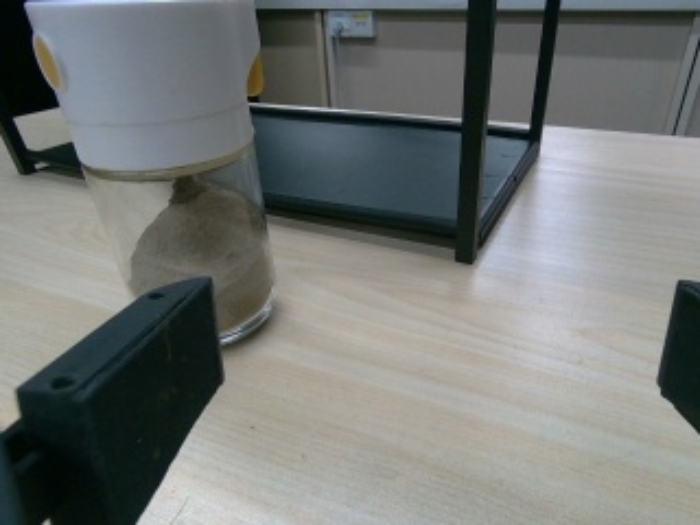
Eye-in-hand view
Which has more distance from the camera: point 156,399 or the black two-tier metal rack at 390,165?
black two-tier metal rack at 390,165
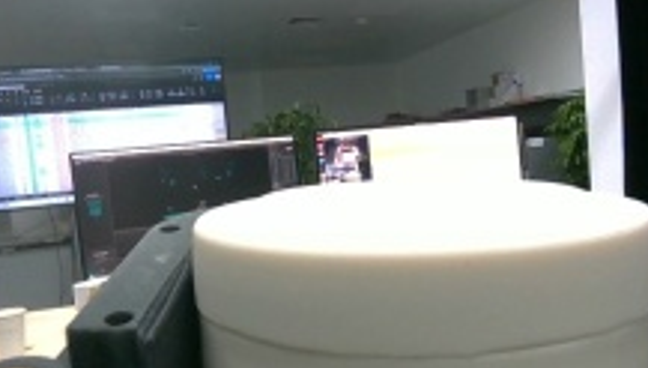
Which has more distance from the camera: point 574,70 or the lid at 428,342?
point 574,70
